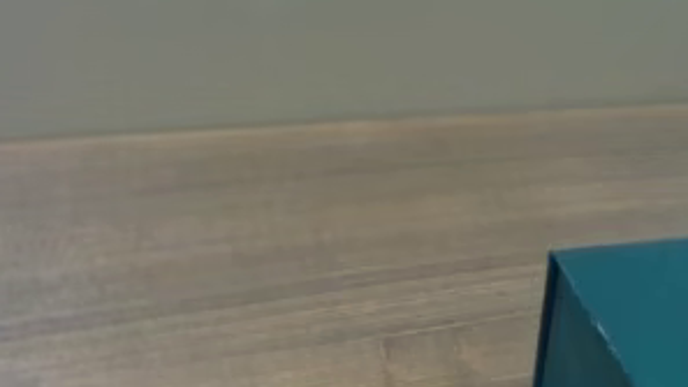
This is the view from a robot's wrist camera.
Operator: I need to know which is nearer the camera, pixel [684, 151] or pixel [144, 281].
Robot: Should be pixel [144, 281].
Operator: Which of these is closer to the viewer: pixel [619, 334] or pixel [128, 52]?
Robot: It's pixel [619, 334].
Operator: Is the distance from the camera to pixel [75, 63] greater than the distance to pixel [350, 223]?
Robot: yes
